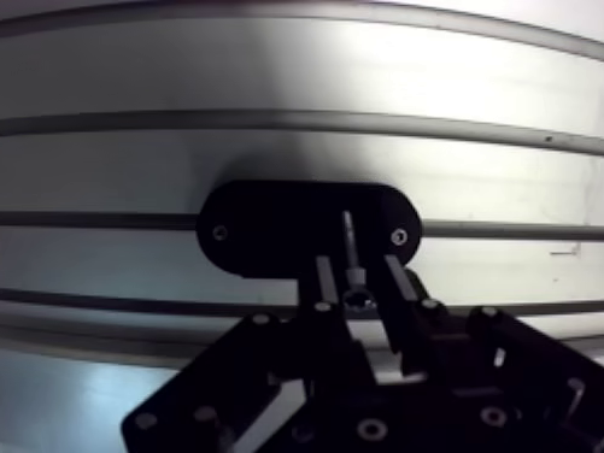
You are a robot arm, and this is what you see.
- farther of the spot at x=418, y=330 and the bolt located at x=349, y=247: the bolt located at x=349, y=247
- farther of the spot at x=65, y=136 and the spot at x=160, y=293: the spot at x=160, y=293
- farther of the spot at x=459, y=194 and the spot at x=364, y=45: the spot at x=459, y=194
- viewer distance to the spot at x=133, y=42: 7.1 inches
